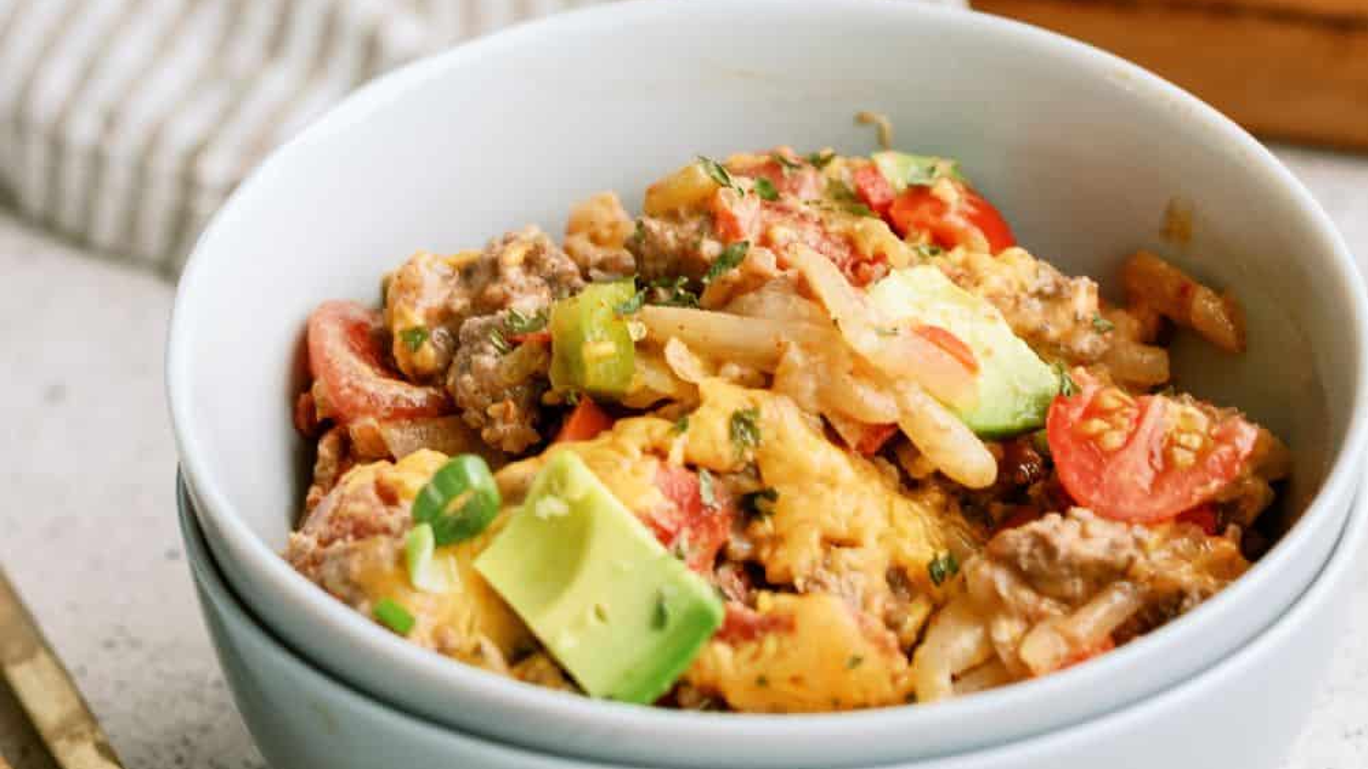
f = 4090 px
> Which has the larger depth value, the white ceramic bowl at 719,101 or the avocado chunk at 599,585?
The white ceramic bowl
> What is the real-world size of the diced tomato at 1144,452 at its longest?
0.025 meters
> How far away does the diced tomato at 1144,452 sit from the point where this was shot?
0.520 meters
